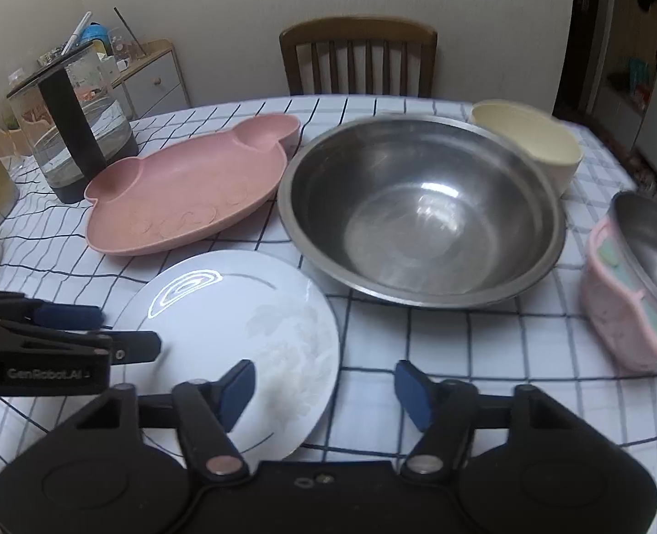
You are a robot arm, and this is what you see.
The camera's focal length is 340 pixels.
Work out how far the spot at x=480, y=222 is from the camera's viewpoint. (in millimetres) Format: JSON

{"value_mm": 248}

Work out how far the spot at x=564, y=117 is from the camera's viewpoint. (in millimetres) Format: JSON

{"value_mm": 1961}

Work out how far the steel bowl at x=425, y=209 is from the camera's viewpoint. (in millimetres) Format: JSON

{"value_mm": 266}

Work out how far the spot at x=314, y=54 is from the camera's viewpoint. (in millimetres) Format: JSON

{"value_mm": 889}

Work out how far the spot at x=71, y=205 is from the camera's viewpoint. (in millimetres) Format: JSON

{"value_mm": 340}

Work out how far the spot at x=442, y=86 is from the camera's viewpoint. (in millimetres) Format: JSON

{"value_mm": 943}

